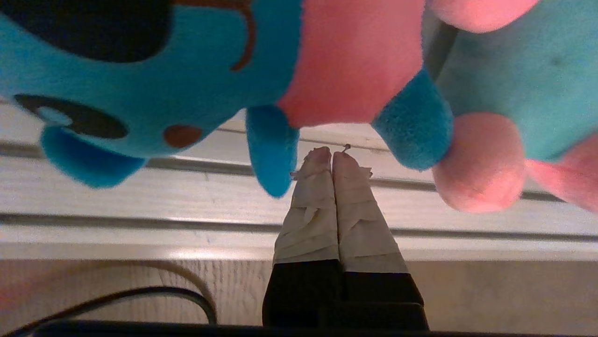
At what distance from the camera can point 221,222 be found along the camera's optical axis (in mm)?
205

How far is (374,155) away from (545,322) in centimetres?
50.1

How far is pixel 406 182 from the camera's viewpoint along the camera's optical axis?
0.764ft

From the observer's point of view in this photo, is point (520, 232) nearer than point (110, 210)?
No

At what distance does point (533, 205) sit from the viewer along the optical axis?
0.278 metres

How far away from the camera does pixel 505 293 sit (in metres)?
0.425

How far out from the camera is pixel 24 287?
0.247 meters

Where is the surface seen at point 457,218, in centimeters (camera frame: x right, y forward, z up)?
(13.5, 25.9, -3.9)

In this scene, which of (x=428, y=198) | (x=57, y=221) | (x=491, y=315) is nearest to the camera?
(x=57, y=221)

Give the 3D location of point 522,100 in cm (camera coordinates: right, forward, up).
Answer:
(10.5, 14.2, 3.4)

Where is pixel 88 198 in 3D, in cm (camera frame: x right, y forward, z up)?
(-12.5, 17.7, -1.5)

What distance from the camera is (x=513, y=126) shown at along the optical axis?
0.471 feet

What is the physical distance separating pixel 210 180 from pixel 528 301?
20.08 inches

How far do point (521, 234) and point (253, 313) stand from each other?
0.918ft

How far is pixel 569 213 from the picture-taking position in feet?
0.980

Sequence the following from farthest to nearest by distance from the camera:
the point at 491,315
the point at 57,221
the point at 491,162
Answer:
the point at 491,315 → the point at 57,221 → the point at 491,162

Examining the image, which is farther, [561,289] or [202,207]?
[561,289]

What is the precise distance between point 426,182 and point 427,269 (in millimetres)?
175

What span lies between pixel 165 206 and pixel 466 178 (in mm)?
170

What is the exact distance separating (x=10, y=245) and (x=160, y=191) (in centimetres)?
9.3

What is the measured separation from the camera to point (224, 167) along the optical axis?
7.51 inches

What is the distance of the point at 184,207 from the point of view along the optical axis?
193 millimetres
